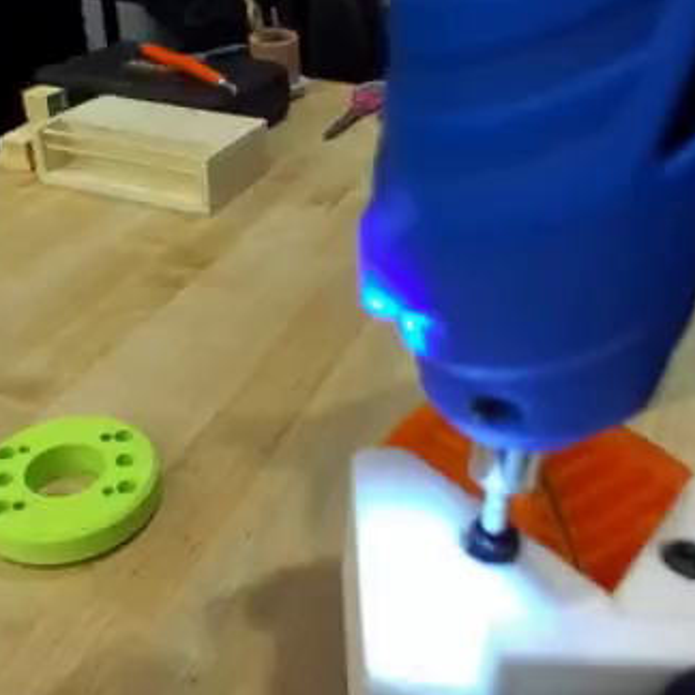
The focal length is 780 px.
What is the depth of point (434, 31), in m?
0.099
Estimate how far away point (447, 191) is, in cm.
10.5
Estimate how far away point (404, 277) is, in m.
0.116
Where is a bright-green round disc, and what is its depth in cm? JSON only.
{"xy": [67, 479], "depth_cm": 39.6}
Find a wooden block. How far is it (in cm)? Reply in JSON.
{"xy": [172, 157], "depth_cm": 66.9}
